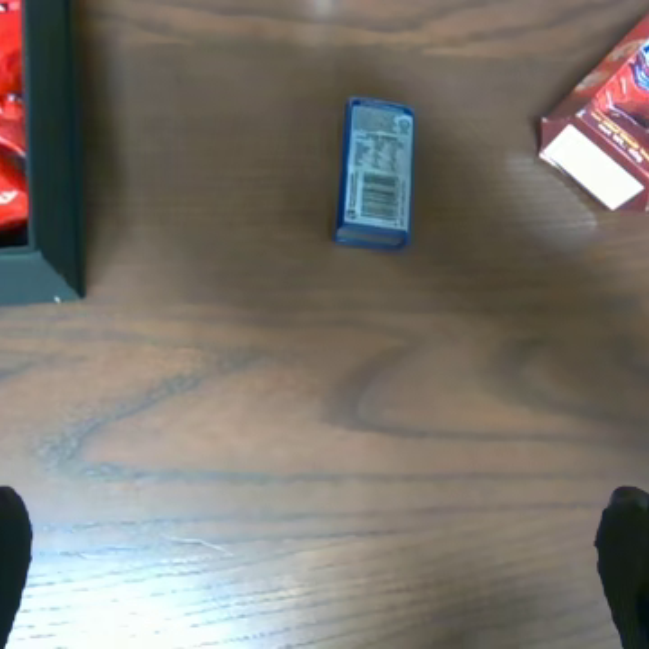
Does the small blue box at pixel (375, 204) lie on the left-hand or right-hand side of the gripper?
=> Right.
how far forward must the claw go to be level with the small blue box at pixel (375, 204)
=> 0.234 meters.
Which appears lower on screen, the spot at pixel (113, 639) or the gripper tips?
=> The spot at pixel (113, 639).
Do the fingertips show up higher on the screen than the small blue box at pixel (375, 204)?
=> No.
